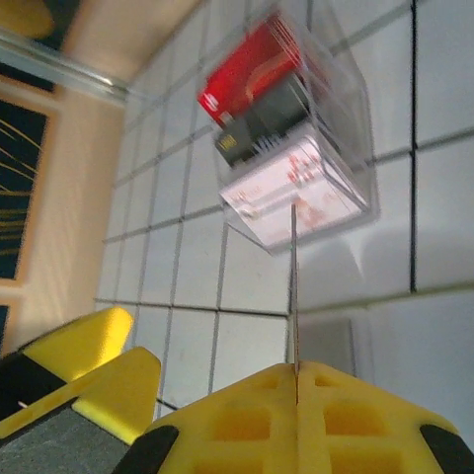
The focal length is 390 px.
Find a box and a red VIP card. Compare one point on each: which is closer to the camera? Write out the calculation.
Box: at (253, 132), depth ≈ 26.6 cm
Red VIP card: at (269, 54), depth ≈ 24.1 cm
Compare the depths: 24.1 < 26.6
Closer to the camera: red VIP card
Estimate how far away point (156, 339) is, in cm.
44.7
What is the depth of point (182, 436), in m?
0.060
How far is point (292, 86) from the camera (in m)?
0.232
